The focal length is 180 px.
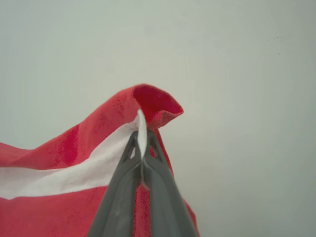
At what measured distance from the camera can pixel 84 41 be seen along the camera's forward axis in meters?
0.49

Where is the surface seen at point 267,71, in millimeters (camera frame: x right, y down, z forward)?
(227, -97, 378)

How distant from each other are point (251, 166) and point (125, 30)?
1.444 feet

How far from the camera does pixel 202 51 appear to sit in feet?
1.36

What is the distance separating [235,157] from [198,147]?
0.282 feet

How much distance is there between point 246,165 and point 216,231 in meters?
0.18

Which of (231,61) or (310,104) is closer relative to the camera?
(310,104)

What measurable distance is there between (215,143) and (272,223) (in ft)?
0.76

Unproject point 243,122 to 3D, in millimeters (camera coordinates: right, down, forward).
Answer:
(193, 10, 404)

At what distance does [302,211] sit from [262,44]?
0.38m

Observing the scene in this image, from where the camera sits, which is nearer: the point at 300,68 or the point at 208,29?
the point at 300,68

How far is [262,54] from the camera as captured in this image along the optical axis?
378 millimetres

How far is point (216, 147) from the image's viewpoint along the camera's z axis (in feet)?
1.37

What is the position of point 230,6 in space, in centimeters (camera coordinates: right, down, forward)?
(15.3, -23.5, 38.6)

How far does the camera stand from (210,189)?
0.42m

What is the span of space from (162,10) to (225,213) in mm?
502

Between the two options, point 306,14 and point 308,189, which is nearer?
point 306,14

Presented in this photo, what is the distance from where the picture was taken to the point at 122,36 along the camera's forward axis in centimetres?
44.9

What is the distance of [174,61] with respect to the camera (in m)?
0.43

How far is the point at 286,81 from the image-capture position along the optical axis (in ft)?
1.19

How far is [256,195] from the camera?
1.309 feet
